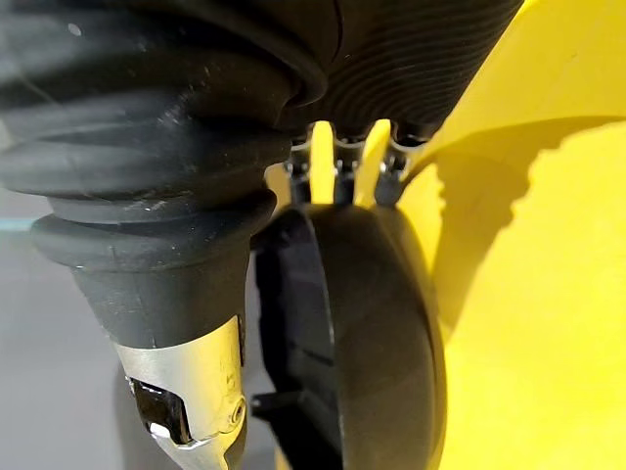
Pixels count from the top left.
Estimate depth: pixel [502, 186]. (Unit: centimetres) 12.2
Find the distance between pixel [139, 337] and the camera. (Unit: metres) 0.068
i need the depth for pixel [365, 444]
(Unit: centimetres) 14.1
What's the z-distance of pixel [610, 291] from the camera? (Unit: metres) 0.093
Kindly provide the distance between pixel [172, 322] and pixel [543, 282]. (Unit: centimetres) 12.4
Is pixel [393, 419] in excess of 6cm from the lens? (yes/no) yes
